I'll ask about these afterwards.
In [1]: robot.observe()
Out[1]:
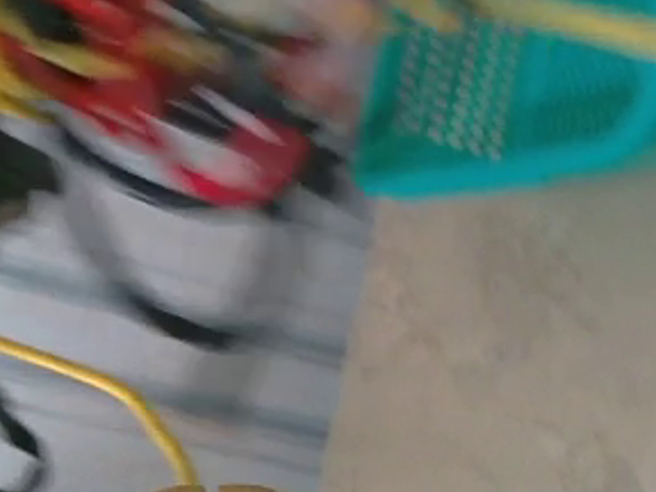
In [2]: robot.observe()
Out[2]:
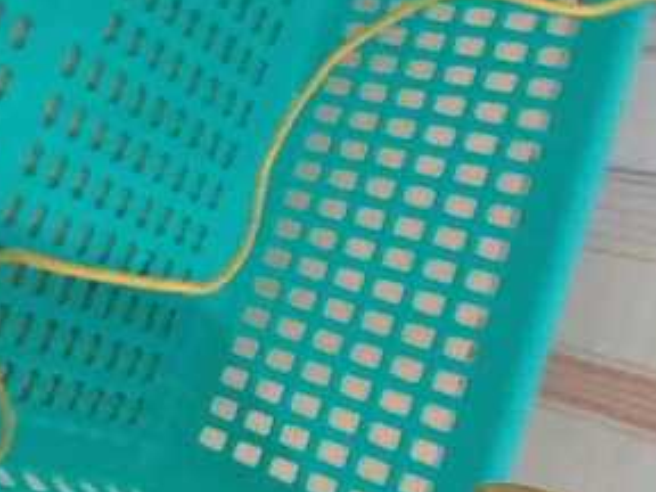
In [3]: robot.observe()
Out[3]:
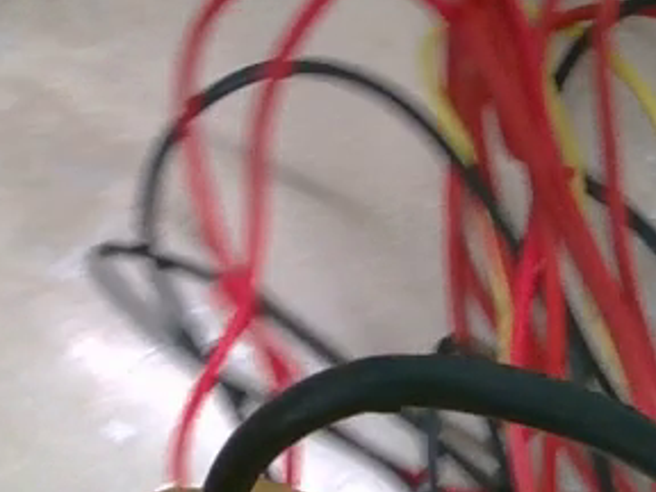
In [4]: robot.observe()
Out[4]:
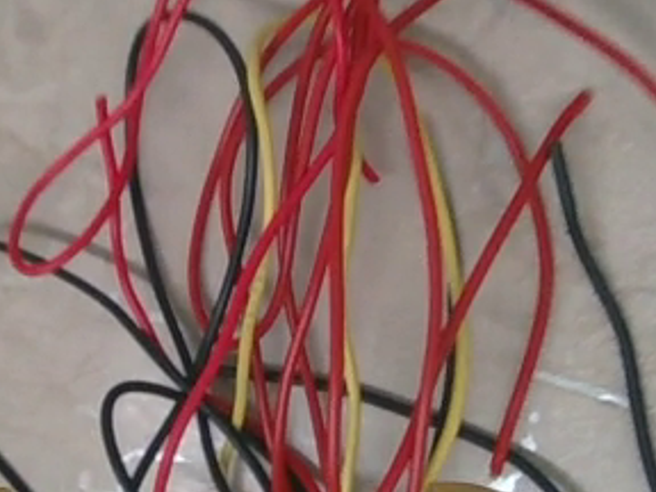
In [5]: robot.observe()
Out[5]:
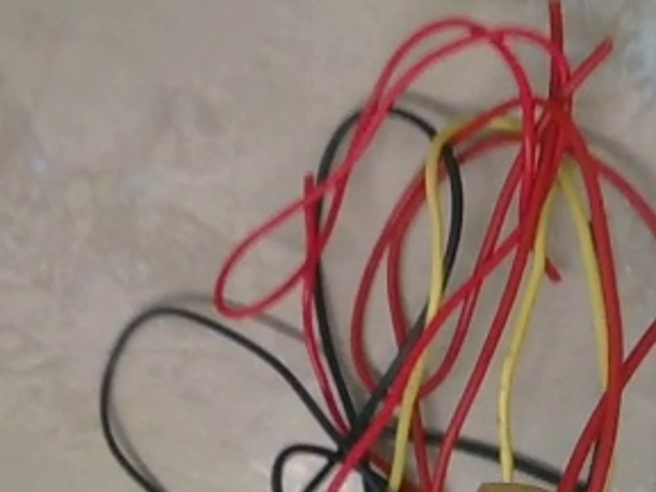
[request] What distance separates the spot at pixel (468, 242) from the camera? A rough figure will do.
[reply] about 11 inches
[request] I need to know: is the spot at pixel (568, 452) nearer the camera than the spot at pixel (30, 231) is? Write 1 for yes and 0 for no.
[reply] 1
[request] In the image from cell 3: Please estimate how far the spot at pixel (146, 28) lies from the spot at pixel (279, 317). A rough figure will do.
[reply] about 3 inches
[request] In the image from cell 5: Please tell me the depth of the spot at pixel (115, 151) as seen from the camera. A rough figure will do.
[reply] about 13 inches
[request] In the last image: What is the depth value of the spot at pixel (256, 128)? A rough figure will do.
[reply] about 12 inches
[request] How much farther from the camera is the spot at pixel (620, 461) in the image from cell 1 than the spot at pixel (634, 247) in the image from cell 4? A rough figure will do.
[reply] 10 inches
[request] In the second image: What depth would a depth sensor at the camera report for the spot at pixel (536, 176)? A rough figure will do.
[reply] about 11 inches
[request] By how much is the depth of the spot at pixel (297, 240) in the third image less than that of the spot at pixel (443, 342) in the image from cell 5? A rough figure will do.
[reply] 2 inches
